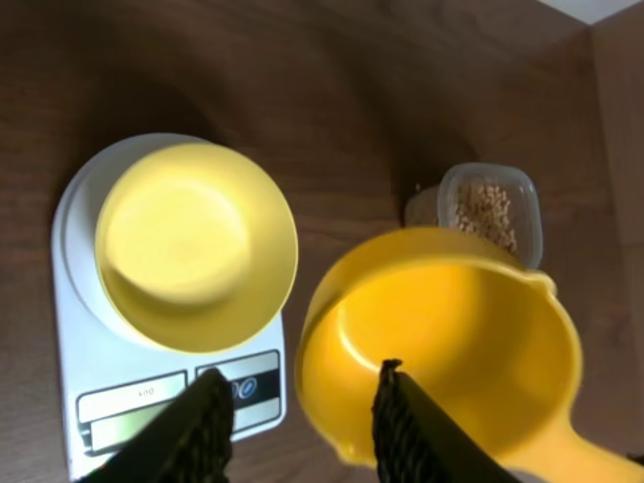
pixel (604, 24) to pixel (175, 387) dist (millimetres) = 939
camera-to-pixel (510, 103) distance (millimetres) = 618
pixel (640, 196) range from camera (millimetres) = 772
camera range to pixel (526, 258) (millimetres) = 484
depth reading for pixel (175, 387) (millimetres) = 286
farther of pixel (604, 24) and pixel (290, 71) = pixel (604, 24)
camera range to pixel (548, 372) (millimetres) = 117
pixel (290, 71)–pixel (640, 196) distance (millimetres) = 702
